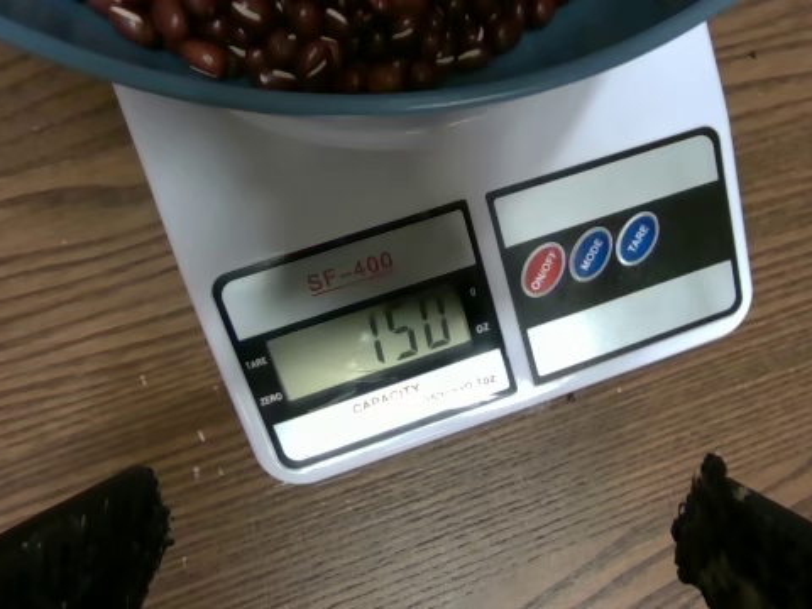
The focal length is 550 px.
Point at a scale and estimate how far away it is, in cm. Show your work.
Position in the image: (435, 279)
Edge pixels: (188, 288), (740, 212)
Span in pixels = sqrt((740 - 188)^2 + (288 - 212)^2) = 557 px
Real span: about 15.2 cm
Depth = focal length * real span / span in pixels = 550 * 15.2 / 557 = 15.0 cm
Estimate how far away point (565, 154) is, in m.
0.145
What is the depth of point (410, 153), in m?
0.139
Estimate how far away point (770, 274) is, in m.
0.181
